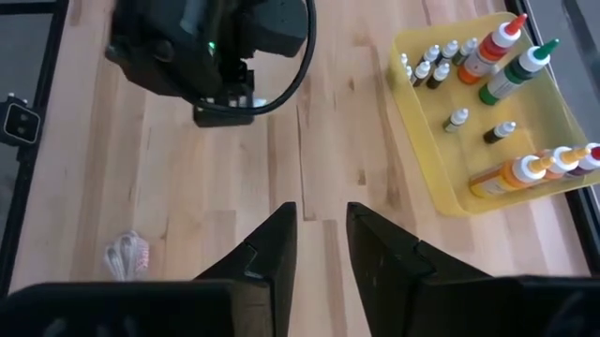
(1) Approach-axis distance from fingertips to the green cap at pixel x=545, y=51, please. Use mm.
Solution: about 284 mm
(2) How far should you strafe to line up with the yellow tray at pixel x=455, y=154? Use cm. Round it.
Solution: right by 21 cm
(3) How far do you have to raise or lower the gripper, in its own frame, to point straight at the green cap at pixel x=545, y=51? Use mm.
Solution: up by 58 mm
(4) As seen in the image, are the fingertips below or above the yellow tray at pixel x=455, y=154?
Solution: below
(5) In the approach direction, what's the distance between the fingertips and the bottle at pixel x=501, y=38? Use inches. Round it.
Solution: about 12 in
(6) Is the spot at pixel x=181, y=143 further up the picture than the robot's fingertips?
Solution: yes
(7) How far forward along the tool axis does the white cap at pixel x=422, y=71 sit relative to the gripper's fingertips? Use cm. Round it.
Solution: about 35 cm
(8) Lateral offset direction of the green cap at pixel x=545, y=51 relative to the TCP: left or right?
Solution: right
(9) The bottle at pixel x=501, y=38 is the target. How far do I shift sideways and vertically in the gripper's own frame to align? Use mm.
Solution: right by 242 mm and up by 72 mm
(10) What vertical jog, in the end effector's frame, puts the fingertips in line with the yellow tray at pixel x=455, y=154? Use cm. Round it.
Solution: down by 8 cm
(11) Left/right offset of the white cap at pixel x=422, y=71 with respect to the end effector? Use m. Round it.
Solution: right by 0.16 m
